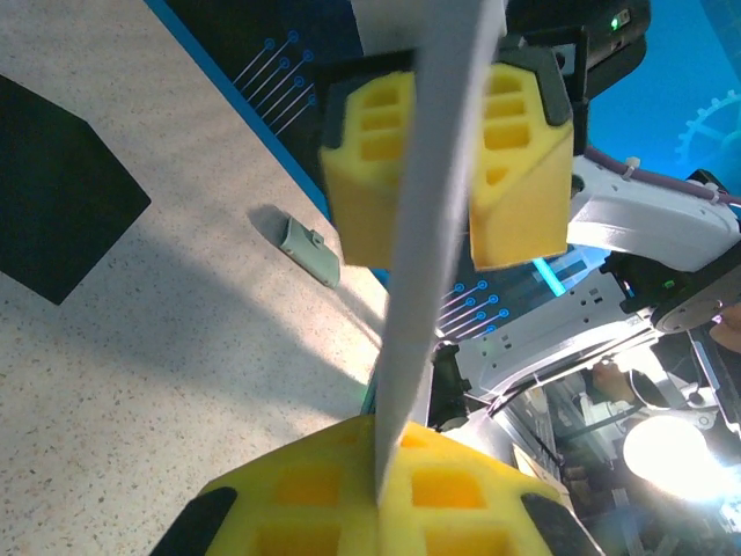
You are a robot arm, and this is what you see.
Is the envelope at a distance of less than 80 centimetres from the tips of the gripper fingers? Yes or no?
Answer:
yes
